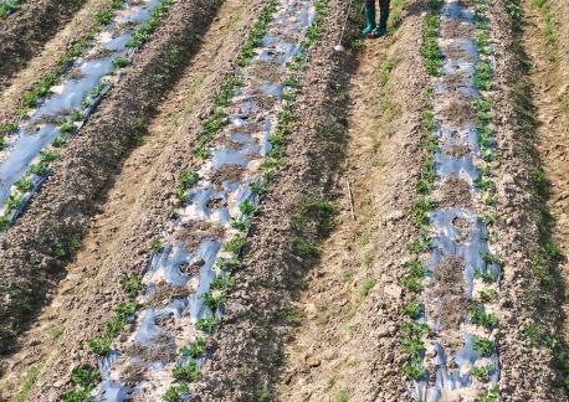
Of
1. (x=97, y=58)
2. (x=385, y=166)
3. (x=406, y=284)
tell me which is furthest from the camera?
(x=97, y=58)

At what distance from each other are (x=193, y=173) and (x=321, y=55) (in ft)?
12.7

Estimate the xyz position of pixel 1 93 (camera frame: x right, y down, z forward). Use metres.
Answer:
(-4.91, -1.95, 12.68)

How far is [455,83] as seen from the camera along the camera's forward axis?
11.5 m

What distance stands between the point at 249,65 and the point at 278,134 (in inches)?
86.9

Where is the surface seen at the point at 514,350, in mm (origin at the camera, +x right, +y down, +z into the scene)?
(2564, 1650, 7546)

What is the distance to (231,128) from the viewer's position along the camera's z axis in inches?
438

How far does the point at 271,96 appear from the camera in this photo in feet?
38.4

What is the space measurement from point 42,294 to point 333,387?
12.7ft

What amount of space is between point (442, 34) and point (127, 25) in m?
6.33

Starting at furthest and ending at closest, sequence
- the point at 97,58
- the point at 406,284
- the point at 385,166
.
the point at 97,58, the point at 385,166, the point at 406,284

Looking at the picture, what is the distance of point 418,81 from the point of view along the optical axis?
38.2ft

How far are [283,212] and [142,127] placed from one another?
347cm

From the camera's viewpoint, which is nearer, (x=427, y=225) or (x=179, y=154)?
(x=427, y=225)

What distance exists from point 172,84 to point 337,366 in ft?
22.3

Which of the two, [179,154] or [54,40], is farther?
[54,40]

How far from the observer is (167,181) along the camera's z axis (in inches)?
403

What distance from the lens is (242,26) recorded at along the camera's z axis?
13676 millimetres

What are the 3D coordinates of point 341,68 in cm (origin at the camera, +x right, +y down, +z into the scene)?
(107, -248, 1257)

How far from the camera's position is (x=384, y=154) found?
10664 millimetres

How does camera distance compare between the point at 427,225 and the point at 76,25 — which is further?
the point at 76,25

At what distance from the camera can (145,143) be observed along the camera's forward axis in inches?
454

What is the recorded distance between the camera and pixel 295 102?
1157cm
